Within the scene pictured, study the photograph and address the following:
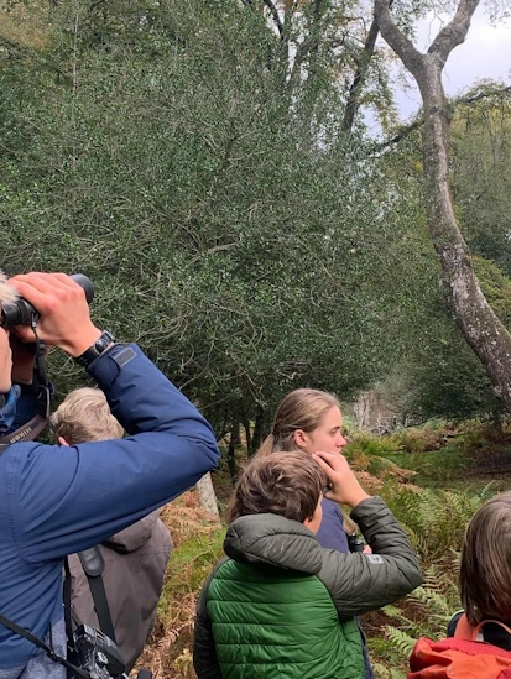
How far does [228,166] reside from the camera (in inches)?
494

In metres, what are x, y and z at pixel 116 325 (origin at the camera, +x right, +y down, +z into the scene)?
(-1.78, -0.18, 11.12)

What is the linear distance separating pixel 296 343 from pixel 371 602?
10098 mm

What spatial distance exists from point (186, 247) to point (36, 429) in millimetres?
10274

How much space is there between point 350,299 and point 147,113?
426 cm

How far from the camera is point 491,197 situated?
89.6ft

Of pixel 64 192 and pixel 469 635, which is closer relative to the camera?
pixel 469 635

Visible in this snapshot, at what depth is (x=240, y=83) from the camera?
13520mm

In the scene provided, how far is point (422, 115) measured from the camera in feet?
65.9

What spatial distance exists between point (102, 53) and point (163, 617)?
1032 centimetres

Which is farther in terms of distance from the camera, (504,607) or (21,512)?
(504,607)

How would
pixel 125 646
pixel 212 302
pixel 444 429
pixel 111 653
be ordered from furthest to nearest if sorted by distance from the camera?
pixel 444 429 > pixel 212 302 > pixel 125 646 > pixel 111 653

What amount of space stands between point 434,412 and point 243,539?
24098mm

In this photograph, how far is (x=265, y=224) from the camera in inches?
498

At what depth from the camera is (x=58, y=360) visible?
440 inches

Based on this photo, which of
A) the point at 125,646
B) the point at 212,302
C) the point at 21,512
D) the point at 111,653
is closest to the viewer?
the point at 21,512

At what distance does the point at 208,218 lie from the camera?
12.2 m

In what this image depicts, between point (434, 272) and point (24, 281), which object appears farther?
point (434, 272)

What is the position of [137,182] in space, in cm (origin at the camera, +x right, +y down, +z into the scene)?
(-162, -218, 1184)

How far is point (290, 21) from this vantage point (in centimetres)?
1655

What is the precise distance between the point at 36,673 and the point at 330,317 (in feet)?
38.9

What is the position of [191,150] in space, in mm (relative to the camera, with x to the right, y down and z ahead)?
(-916, -2722, 12231)

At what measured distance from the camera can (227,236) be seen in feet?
41.0
